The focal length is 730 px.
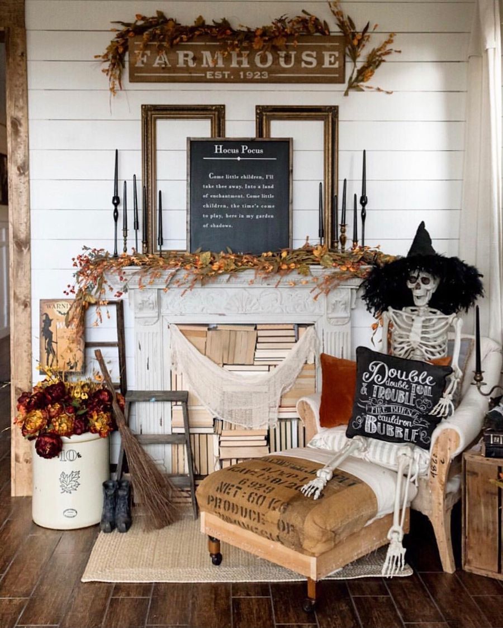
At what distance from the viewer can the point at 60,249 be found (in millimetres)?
3934

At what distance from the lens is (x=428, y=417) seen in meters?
3.12

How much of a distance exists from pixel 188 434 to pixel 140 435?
30cm

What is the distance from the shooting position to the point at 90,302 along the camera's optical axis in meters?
3.89

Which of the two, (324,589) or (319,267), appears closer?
(324,589)

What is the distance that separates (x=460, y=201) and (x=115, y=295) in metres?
1.93

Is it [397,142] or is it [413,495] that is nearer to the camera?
[413,495]

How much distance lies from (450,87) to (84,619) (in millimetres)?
3133

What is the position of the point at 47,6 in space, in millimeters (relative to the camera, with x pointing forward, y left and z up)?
(3838, 1067, 1613)

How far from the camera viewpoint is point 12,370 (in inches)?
157

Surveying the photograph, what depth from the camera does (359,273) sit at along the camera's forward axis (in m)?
3.77

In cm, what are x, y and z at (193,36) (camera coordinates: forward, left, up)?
(383, 30, 145)

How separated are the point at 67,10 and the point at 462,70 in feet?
6.93

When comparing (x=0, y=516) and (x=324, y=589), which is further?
(x=0, y=516)

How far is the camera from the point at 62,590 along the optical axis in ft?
9.51

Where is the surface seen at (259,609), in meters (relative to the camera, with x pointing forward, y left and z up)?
(2.76, -0.03, -1.11)

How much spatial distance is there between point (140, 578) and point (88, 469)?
736 mm

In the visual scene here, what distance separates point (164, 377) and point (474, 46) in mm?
2366

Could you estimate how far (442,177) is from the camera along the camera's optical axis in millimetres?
3973

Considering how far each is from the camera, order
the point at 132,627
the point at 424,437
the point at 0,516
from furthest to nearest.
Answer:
the point at 0,516 > the point at 424,437 > the point at 132,627

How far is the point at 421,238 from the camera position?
357cm

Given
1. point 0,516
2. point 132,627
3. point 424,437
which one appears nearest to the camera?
point 132,627

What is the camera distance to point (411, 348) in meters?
3.49
